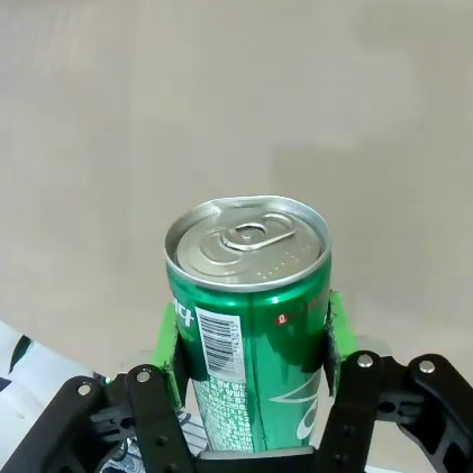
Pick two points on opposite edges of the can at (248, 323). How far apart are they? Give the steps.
Physical size ≈ 4.5 cm
Edges: (178, 323), (325, 323)
Size in pixels = 325 - 178 = 147 px
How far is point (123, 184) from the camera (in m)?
0.255
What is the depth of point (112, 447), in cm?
9.1
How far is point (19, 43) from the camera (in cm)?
24.2
